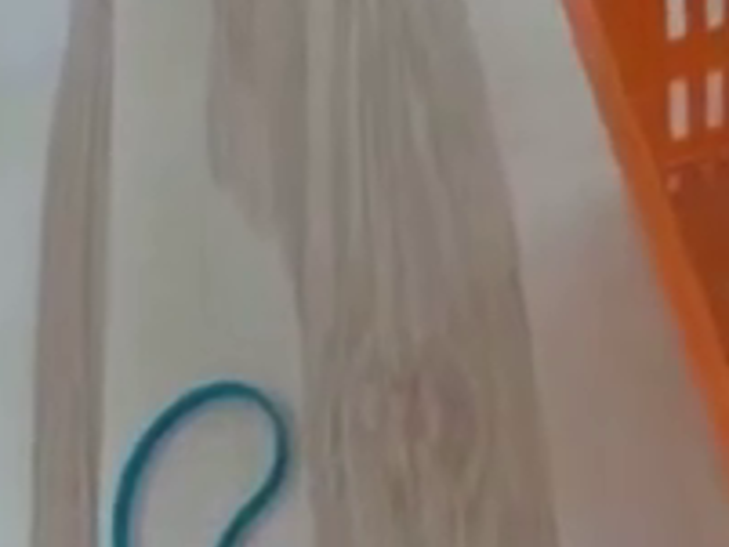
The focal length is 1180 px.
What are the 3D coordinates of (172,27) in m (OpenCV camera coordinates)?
(-0.047, -0.059, 0.294)

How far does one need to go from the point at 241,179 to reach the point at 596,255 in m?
0.081

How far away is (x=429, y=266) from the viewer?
246mm

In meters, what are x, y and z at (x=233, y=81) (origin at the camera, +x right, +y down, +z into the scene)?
(-0.030, -0.044, 0.281)

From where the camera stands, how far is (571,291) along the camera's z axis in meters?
0.236

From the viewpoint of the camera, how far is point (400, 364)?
9.30 inches

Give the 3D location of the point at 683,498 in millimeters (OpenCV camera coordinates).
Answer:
(58, 41, 211)

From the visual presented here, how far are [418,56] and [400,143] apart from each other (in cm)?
2.3

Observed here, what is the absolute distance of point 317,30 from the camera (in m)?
0.283

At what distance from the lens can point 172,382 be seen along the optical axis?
0.805 feet

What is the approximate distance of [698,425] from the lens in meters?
0.217

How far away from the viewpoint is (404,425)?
9.03 inches

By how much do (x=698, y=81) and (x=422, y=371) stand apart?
77 millimetres

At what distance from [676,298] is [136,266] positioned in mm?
133

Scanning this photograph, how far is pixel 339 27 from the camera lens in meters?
0.283

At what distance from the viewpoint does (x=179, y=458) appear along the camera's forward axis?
0.775ft

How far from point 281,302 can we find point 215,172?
0.039 m

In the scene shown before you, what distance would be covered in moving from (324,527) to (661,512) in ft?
0.208
